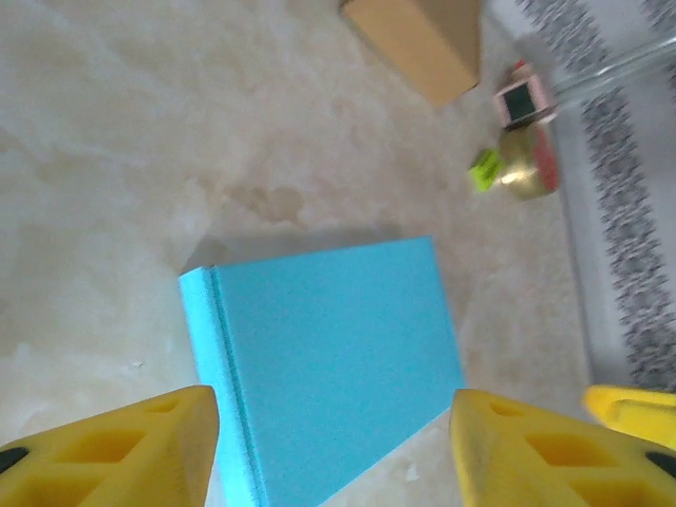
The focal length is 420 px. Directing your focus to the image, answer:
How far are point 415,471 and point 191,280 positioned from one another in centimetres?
22.2

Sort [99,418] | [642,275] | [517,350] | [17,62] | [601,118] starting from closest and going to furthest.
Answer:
1. [99,418]
2. [17,62]
3. [517,350]
4. [642,275]
5. [601,118]

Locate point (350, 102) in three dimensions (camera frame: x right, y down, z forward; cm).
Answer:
(1.6, -12.7, 34.2)

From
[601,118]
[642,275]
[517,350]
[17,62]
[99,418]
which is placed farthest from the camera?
[601,118]

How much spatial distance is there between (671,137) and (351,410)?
0.761m

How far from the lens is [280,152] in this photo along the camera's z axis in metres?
0.277

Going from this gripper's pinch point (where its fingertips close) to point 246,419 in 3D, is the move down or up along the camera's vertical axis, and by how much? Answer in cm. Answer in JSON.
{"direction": "down", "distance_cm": 4.0}

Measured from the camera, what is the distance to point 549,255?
0.601 m

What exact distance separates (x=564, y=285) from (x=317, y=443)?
54.7cm

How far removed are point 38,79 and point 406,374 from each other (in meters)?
0.254

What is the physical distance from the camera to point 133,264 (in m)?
0.197

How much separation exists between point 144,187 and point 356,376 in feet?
0.505

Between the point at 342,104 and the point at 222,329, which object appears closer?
the point at 222,329

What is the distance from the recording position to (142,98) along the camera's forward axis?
0.713 ft

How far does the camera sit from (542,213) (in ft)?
2.018

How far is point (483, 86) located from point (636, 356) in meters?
0.482

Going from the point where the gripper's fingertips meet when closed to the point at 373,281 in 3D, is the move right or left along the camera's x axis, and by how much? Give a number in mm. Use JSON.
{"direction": "right", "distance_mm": 26}

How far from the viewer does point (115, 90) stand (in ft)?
0.683

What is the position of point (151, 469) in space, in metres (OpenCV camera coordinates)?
(-0.027, 0.032, 0.062)

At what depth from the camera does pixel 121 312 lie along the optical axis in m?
0.189

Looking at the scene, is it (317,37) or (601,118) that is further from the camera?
(601,118)

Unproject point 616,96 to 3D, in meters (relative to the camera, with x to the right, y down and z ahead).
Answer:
(0.522, -0.293, 0.751)

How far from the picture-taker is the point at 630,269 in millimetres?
678

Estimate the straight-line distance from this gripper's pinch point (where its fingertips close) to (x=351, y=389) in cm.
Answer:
14.8

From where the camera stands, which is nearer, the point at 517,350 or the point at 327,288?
the point at 327,288

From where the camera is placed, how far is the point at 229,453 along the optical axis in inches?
7.65

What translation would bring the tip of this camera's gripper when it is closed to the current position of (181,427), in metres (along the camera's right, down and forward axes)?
(-0.027, -0.004, -0.021)
